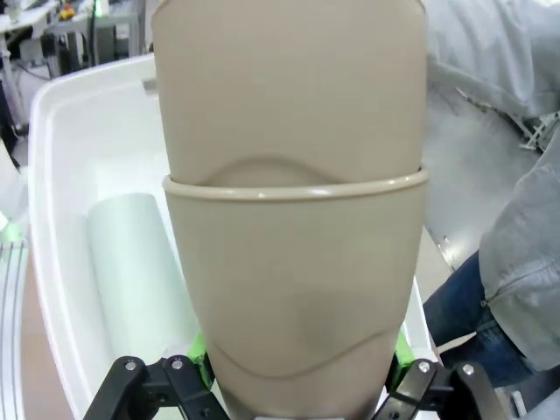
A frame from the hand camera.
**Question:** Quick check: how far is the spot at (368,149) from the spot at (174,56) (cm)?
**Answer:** Best guess: 4.3 cm.

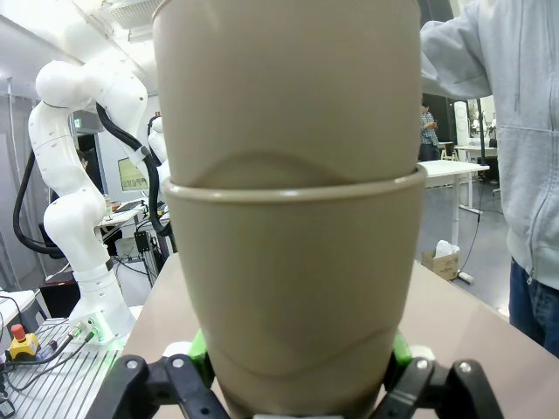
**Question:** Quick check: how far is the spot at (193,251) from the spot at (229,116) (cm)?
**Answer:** Best guess: 3.4 cm.

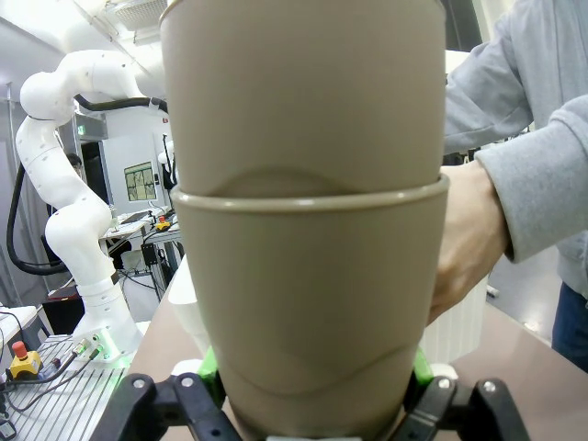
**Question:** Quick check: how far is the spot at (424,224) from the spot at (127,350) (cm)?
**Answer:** Best guess: 88.6 cm.

